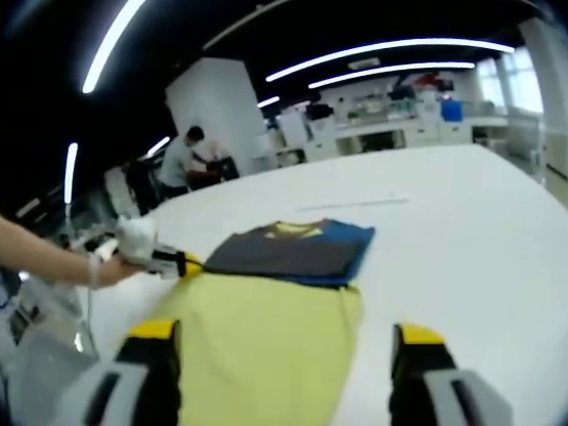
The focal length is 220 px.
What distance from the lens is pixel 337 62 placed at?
4650 millimetres

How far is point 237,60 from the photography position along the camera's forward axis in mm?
3070

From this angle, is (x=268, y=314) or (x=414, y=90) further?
(x=414, y=90)

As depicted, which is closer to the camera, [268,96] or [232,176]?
[232,176]

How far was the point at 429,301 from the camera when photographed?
186 mm

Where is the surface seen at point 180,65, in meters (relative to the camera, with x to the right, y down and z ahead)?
(-1.644, -2.407, 2.550)

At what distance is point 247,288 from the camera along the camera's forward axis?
32.3 centimetres

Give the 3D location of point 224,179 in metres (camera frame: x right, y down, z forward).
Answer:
(-0.810, -0.459, 2.838)

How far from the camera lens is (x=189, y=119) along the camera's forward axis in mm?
2917

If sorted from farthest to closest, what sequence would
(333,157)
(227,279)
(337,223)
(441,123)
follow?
1. (333,157)
2. (441,123)
3. (337,223)
4. (227,279)

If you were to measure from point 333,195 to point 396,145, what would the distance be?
2.98m

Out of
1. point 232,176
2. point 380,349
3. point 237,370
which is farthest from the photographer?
point 232,176

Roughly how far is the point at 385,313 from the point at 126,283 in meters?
0.63

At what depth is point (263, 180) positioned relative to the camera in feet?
3.61

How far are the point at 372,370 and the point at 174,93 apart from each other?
3.93 m

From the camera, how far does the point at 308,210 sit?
546 millimetres

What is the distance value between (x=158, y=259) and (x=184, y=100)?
338.2cm

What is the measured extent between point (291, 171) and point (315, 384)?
1029 millimetres

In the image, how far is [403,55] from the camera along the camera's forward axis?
3847mm

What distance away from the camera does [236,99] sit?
3.06 m

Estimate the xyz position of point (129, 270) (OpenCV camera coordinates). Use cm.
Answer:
(-27.9, 10.1, 30.4)

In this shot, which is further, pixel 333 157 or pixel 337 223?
pixel 333 157

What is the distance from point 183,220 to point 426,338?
96.6cm
